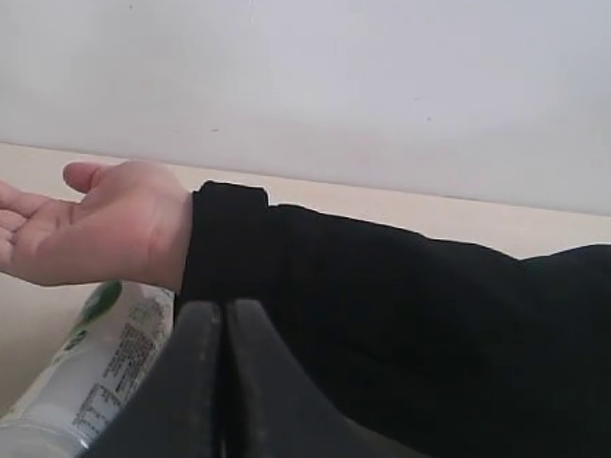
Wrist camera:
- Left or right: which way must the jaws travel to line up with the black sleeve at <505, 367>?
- Easy: right.
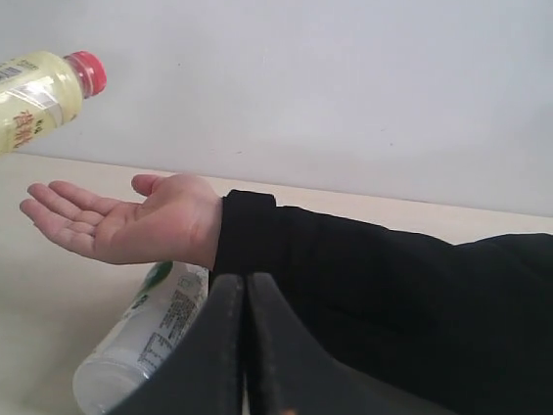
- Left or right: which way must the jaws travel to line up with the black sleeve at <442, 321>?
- Easy: right.
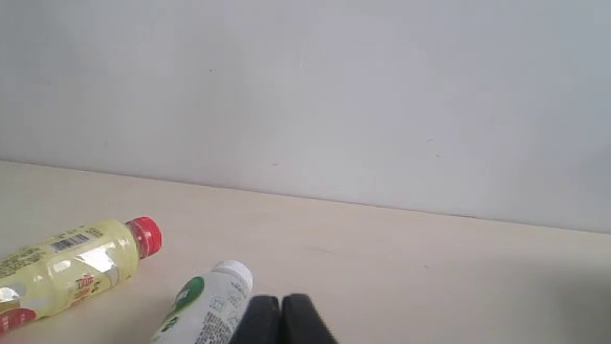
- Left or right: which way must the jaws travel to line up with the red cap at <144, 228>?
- Easy: left.
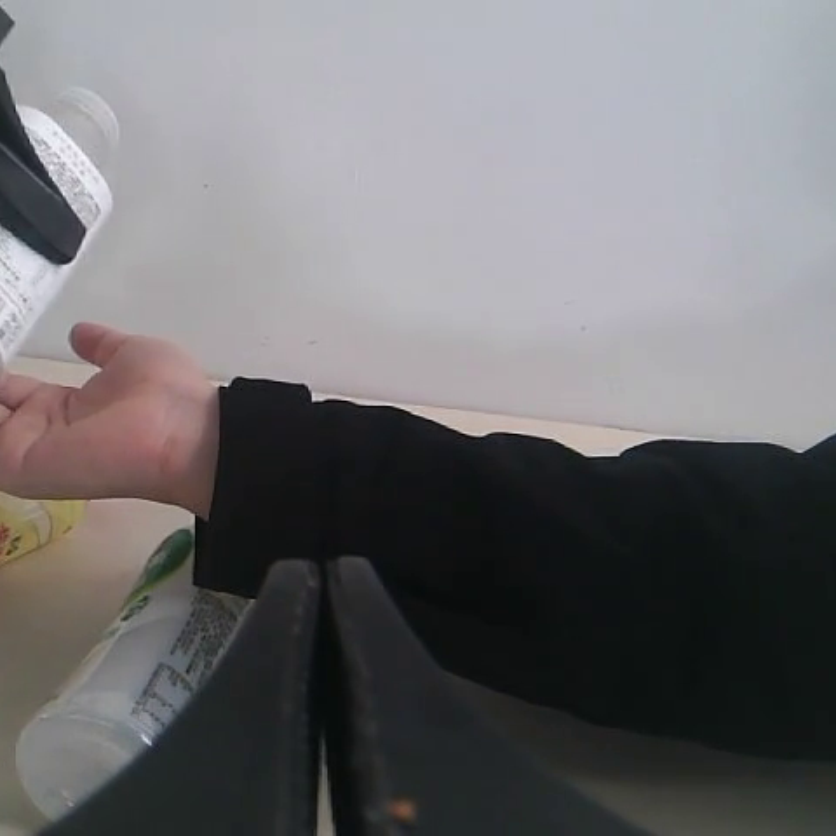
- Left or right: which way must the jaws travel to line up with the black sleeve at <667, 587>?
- Easy: right.
